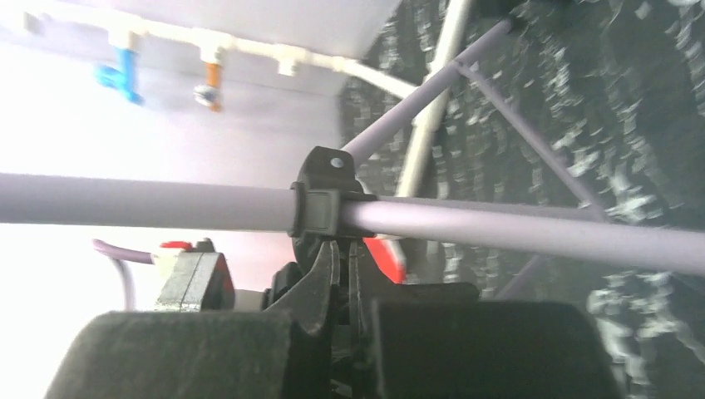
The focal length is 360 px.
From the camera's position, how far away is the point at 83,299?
2.216 ft

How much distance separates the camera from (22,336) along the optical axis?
638mm

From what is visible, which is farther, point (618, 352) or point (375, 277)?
point (618, 352)

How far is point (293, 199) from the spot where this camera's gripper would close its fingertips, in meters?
0.028

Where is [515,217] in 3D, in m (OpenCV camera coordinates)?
(0.057, 0.005, 0.126)

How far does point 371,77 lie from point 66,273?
679 millimetres

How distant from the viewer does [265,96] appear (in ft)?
2.892

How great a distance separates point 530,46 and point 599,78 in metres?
0.086

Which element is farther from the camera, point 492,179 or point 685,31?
point 492,179

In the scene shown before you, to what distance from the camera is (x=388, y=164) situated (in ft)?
2.071

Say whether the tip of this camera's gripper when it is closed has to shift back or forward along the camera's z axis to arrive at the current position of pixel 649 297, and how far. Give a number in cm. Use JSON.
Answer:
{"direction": "forward", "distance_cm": 9.4}

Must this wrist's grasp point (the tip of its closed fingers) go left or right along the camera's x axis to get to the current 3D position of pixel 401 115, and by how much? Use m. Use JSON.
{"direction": "right", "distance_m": 0.038}

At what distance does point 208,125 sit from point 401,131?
0.476m

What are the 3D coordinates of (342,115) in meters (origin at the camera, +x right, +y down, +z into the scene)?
(-0.027, -0.213, 0.879)

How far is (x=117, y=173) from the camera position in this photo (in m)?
0.735

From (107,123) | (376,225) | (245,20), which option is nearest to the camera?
(376,225)

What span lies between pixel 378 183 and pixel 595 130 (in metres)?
0.416

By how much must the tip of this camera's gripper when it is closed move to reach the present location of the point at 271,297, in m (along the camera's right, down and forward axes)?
(-0.044, 0.042, 0.078)

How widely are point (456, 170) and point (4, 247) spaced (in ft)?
2.622

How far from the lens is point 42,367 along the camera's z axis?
64.1cm

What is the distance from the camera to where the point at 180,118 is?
80.0cm

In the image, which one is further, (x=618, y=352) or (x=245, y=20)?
(x=245, y=20)

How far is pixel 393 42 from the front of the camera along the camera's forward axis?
2.050 feet

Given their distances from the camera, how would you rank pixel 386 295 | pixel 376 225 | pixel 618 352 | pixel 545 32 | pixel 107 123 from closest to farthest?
pixel 386 295, pixel 376 225, pixel 618 352, pixel 545 32, pixel 107 123

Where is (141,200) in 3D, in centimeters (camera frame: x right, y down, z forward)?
(-8.2, -0.1, 13.9)

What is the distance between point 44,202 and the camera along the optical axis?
0.128 m

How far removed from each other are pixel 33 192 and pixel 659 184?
338 mm
